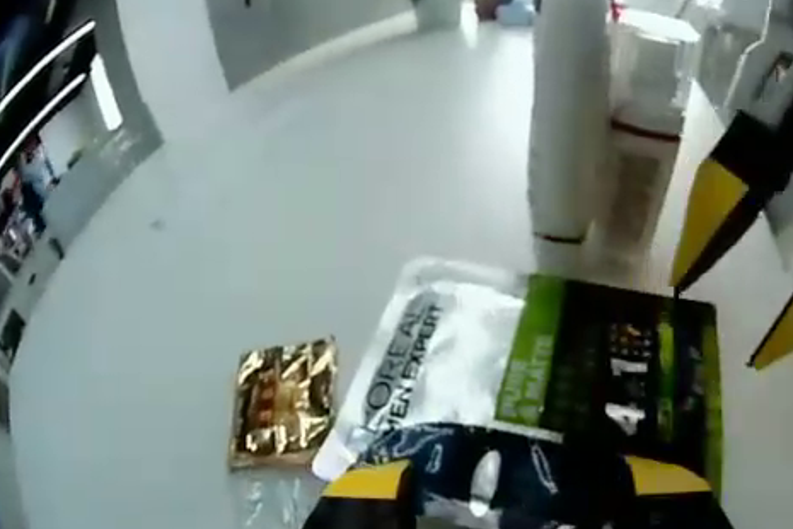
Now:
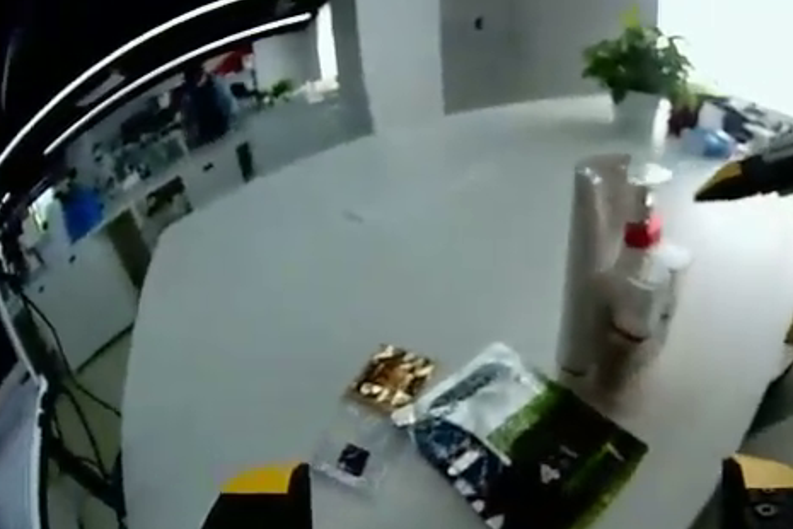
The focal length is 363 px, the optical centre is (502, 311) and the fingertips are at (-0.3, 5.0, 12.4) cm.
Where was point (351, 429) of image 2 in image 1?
[267, 527]
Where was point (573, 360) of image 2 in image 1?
[568, 220]
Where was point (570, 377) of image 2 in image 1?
[563, 252]
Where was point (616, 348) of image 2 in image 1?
[626, 181]
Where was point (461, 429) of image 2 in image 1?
[437, 427]
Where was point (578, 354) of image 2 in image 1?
[575, 208]
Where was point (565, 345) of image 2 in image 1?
[554, 202]
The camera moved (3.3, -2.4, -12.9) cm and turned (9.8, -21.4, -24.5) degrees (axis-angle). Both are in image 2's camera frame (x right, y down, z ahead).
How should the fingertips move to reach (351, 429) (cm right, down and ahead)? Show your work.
Match in image 1: (267, 527)
Lens distortion: noticeable, but triangulation still works here
Without the rotation = (267, 527) rotated by (-9.8, 21.4, 24.5) degrees = (344, 483)
Parallax in y = 483 - 429 = 54 px
Pixels from centre = 483 - 311 = 172 px
Depth = (focal length * move down - pixels from centre * move ahead) / parallax = (363 * (-2.4) - 172 * (-12.9)) / 54 = (-871.2 - (-2218.8)) / 54 = 1347.6 / 54 = 25.0 cm
Right of the camera ≈ -11.6 cm
Down from the camera ≈ 9.1 cm
From the fingertips = (right, down, depth) - fingertips = (-11.6, 9.1, 25.0) - (-0.3, 5.0, 12.4) = (-11.3, 4.1, 12.6) cm
If I closed now, would that point be between the fingertips? no
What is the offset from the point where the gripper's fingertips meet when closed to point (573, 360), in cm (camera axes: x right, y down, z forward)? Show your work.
Match in image 1: (568, 220)
Lens distortion: small
Without the rotation = (568, 220) rotated by (-9.8, 21.4, 24.5) degrees = (744, 345)
Parallax in x = 744 - 573 = 171 px
Pixels from centre = 744 - 502 = 242 px
Depth = (focal length * move right - pixels from centre * move ahead) / parallax = (363 * 3.3 - 242 * (-12.9)) / 171 = (1197.9 - (-3121.8)) / 171 = 4319.7 / 171 = 25.3 cm
Right of the camera ≈ 5.1 cm
Down from the camera ≈ 3.5 cm
From the fingertips = (right, down, depth) - fingertips = (5.1, 3.5, 25.3) - (-0.3, 5.0, 12.4) = (5.4, -1.5, 12.9) cm
If I closed now, would that point be between the fingertips? no
